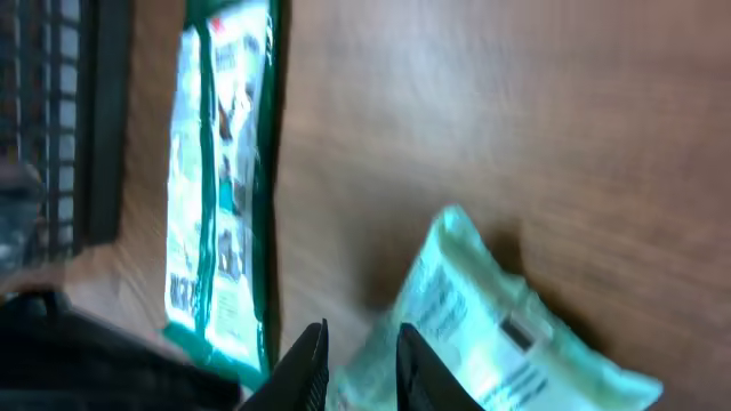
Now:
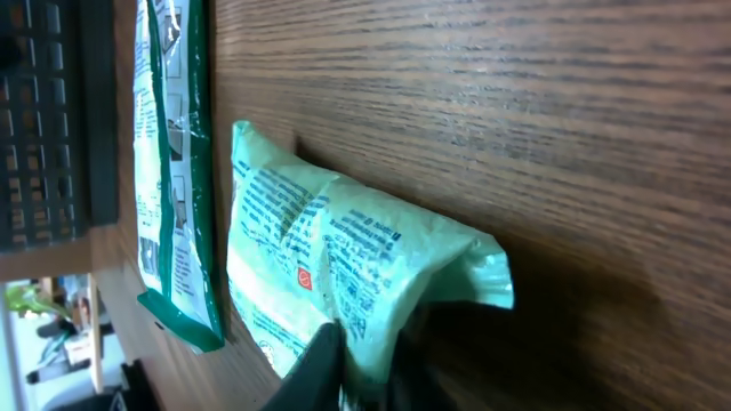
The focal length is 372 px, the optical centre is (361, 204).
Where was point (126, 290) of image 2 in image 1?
[121, 311]
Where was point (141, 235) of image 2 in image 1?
[171, 271]
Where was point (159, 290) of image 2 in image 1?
[190, 327]
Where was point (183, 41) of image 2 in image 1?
[253, 110]
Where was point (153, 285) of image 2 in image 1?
[181, 320]
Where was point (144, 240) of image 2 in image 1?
[176, 276]
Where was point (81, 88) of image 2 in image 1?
[91, 110]
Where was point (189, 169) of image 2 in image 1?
[249, 225]
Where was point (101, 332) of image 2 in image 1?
hidden
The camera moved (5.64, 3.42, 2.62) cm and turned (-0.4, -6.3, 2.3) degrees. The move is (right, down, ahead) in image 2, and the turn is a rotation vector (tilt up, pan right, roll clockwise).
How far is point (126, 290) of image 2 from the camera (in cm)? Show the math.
Match in image 1: (121, 311)
Lens distortion: small
Without the rotation = (121, 311) rotated by (0.4, 6.3, -2.3) degrees = (180, 310)
Disparity in x = 180 - 126 = 54 px
Pixels from centre = 180 - 361 = -181 px
Depth = (focal length * move right - pixels from centre * move ahead) / disparity = (372 * 5.64 - (-181) * 2.62) / 54 = (2098.08 - (-474.22)) / 54 = 2572.3 / 54 = 47.6 cm
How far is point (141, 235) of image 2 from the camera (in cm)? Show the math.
Match in image 1: (171, 271)
Lens distortion: small
Without the rotation = (171, 271) rotated by (0.4, 6.3, -2.3) degrees = (223, 272)
Disparity in x = 223 - 141 = 82 px
Pixels from centre = 223 - 361 = -138 px
Depth = (focal length * move right - pixels from centre * move ahead) / disparity = (372 * 5.64 - (-138) * 2.62) / 82 = (2098.08 - (-361.56)) / 82 = 2459.64 / 82 = 30.0 cm
